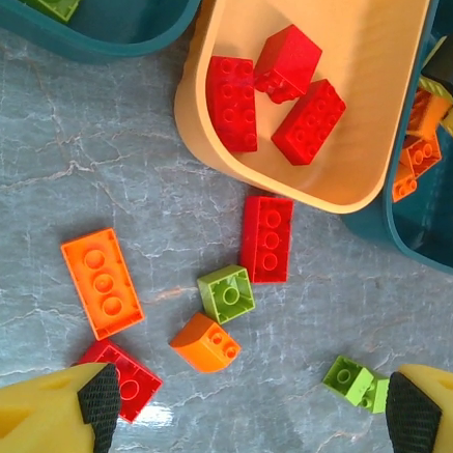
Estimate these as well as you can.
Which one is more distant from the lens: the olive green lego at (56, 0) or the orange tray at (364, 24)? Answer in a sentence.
Of the olive green lego at (56, 0) and the orange tray at (364, 24), the more remote from the camera is the orange tray.

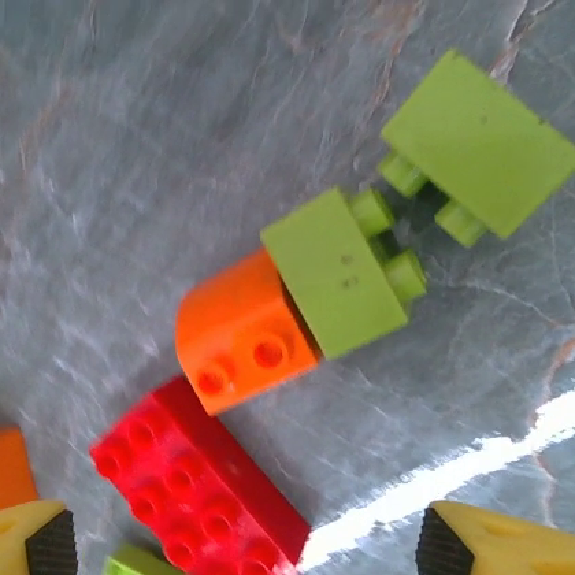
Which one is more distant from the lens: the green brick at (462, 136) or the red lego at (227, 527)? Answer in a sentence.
Of the green brick at (462, 136) and the red lego at (227, 527), the more remote from the camera is the red lego.

